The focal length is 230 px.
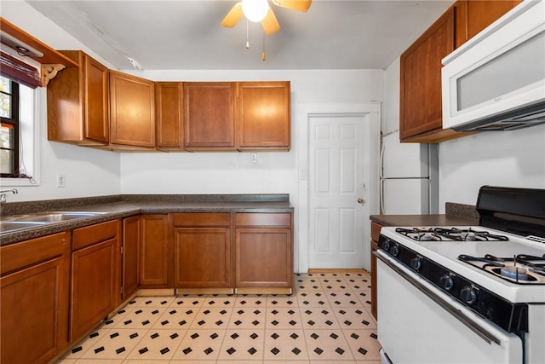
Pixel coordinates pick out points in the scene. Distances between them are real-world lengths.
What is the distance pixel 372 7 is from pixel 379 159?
1612 mm

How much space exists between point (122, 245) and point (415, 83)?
2.78m

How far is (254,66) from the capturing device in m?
2.83

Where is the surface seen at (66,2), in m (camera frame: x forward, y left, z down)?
(1.82, 1.61, -1.41)

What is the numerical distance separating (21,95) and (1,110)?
19cm

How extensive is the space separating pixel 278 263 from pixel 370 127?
2.00m

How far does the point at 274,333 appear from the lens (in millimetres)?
1794

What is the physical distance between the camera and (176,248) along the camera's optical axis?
92.2 inches

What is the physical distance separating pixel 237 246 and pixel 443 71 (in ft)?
6.93

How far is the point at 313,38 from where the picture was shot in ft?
7.46

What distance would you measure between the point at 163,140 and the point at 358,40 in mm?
2295

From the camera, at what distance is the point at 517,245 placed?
1131 millimetres

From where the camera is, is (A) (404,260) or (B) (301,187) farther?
(B) (301,187)

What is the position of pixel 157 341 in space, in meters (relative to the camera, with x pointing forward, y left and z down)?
(1.72, 0.85, 1.18)

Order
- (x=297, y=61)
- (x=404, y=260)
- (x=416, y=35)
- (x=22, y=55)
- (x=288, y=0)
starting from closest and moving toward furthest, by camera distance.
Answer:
1. (x=404, y=260)
2. (x=288, y=0)
3. (x=22, y=55)
4. (x=416, y=35)
5. (x=297, y=61)

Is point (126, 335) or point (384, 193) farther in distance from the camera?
point (384, 193)

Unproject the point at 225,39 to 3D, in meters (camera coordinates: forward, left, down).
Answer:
(2.29, 0.47, -1.40)

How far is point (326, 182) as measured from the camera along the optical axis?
3.00 metres

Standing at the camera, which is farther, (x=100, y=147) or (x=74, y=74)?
(x=100, y=147)

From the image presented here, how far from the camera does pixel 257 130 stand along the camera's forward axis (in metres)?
2.57

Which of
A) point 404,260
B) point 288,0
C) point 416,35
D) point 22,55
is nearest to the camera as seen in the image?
point 404,260

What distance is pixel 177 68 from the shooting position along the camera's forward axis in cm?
288

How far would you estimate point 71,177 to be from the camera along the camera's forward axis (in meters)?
2.24
